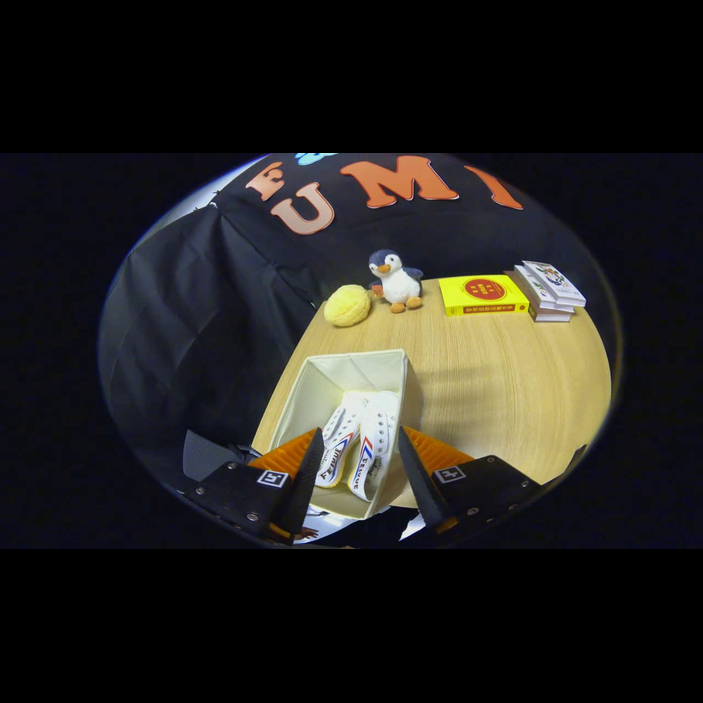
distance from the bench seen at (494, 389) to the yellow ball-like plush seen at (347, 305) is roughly 0.49 metres
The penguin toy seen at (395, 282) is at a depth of 0.50 metres.
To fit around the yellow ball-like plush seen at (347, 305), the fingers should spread 0.15 metres.
